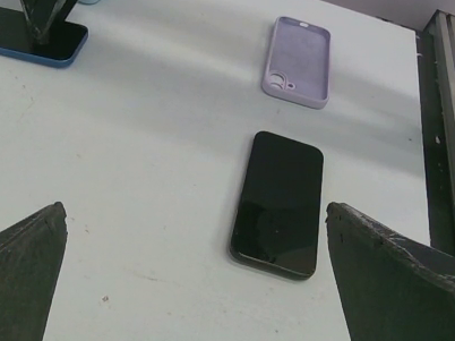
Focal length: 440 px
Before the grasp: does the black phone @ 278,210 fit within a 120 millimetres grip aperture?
Yep
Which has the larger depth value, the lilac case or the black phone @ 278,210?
The lilac case
